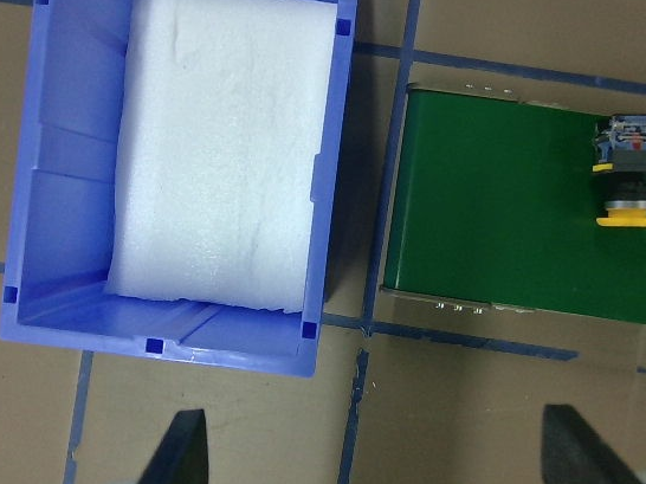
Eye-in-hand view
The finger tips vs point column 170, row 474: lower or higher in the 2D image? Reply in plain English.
In the 2D image, the finger tips appear higher than point column 170, row 474.

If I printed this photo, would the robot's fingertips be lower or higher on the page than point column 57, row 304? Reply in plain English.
In the photo, the robot's fingertips appear lower than point column 57, row 304.

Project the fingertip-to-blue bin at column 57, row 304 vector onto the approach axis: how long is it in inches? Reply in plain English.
8.9 inches from the fingertips.

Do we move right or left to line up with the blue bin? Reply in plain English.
Looks like left.

